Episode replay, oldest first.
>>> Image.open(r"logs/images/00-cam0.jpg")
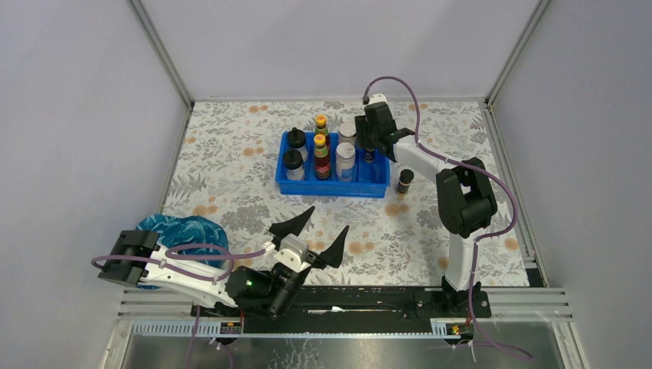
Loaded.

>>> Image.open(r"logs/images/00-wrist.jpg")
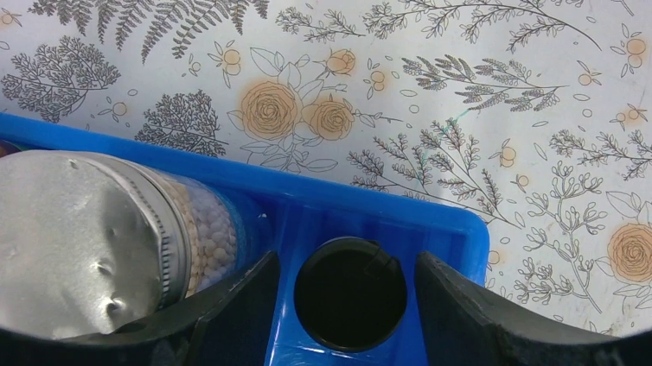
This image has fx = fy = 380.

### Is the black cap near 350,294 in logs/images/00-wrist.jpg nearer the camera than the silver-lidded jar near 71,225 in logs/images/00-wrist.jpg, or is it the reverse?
The silver-lidded jar.

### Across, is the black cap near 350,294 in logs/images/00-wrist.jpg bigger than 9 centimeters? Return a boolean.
False

